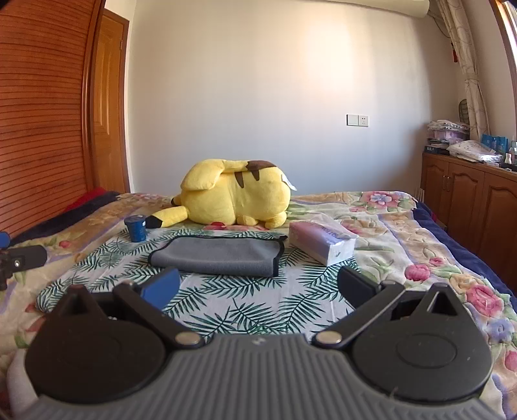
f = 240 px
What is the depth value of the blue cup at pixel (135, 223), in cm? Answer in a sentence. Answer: Along the camera's viewing axis, the blue cup at pixel (135, 223) is 60.6 centimetres out.
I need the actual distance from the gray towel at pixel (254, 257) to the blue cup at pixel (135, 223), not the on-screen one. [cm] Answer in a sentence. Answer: The 3D distance between the gray towel at pixel (254, 257) and the blue cup at pixel (135, 223) comes to 35.3 centimetres.
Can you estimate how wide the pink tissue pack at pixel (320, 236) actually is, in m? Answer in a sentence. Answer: A grasp on the pink tissue pack at pixel (320, 236) requires a jaw opening of about 0.101 metres.
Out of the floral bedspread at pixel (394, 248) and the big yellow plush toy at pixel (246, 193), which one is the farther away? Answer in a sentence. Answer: Of the pair the floral bedspread at pixel (394, 248) and the big yellow plush toy at pixel (246, 193), the one farther out is the big yellow plush toy.
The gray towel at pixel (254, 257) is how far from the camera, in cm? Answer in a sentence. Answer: In this image, the depth of the gray towel at pixel (254, 257) is roughly 51.9 centimetres.
